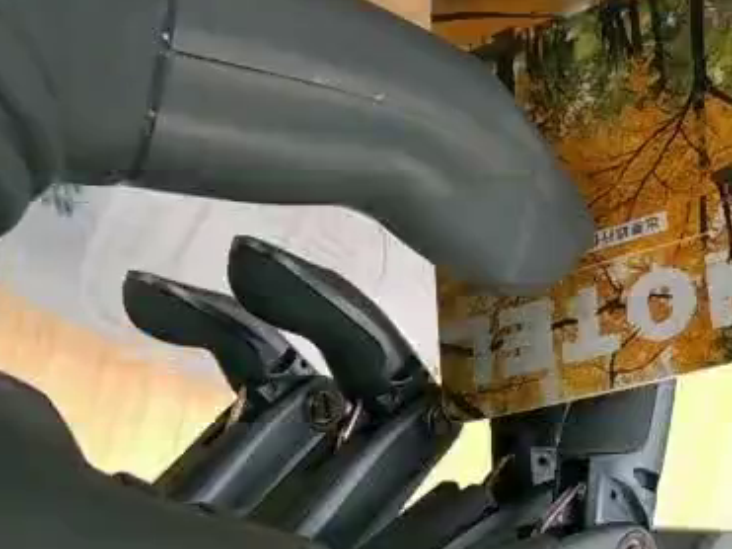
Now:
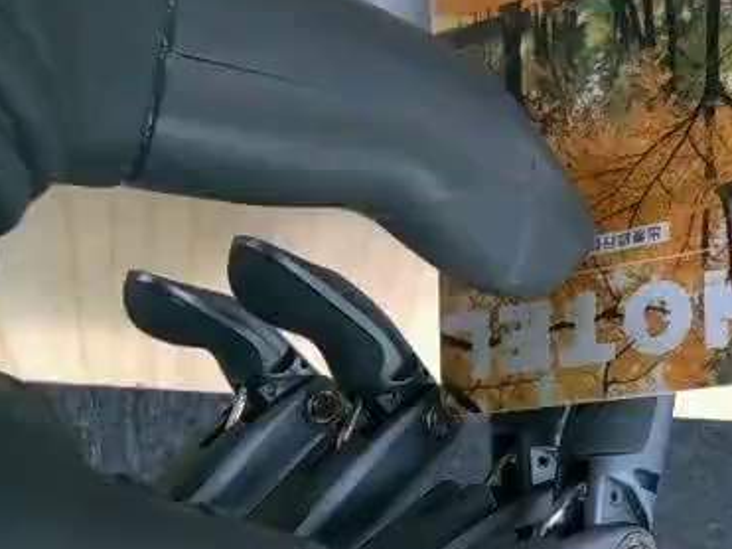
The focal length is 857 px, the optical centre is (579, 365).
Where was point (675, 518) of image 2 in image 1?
out of view
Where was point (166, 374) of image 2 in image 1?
out of view
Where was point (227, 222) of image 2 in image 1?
out of view
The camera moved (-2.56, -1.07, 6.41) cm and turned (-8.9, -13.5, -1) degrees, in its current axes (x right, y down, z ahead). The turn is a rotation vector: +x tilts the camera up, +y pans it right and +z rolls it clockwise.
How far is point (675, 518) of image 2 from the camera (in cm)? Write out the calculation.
Match in image 1: out of view, so can't triangulate
Estimated depth ≈ 136.9 cm
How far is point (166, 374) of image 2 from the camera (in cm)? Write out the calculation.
Match in image 1: out of view, so can't triangulate
Estimated depth ≈ 22.2 cm
